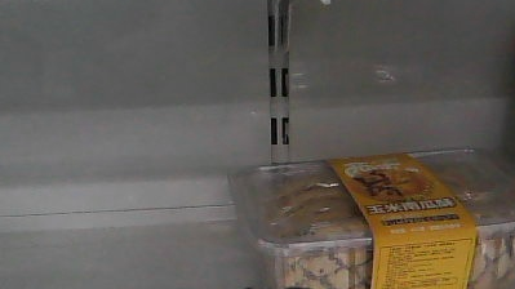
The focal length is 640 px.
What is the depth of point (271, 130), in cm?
63.7
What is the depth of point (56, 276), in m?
0.571
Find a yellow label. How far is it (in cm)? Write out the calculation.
Pixel: (394, 227)
Edges: (373, 244), (475, 221)
Apparent size = √((475 − 373)² + (244 − 221)²) = 105 px
Actual size ≈ 7.5 cm
Depth = focal length × actual size ÷ apparent size = 640 × 7.5 ÷ 105 = 45.7 cm
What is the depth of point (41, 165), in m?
0.636
